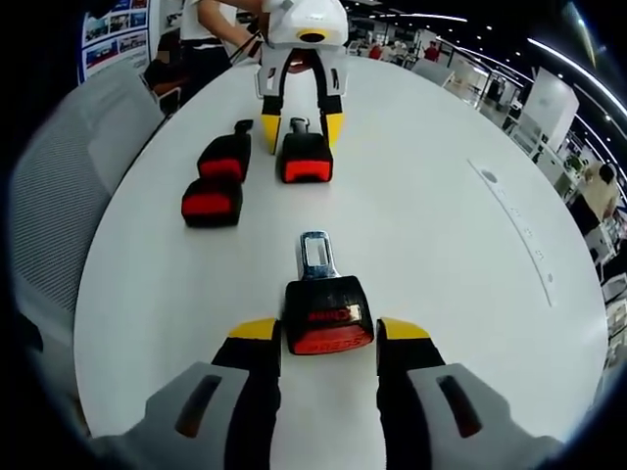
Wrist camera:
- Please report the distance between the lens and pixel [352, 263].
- ~16.5 cm.
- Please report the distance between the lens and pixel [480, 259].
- ~18.1 cm.
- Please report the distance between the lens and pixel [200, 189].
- ~15.5 cm.
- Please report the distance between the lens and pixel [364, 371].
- ~11.5 cm.
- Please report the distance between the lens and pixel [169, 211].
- ~17.4 cm.
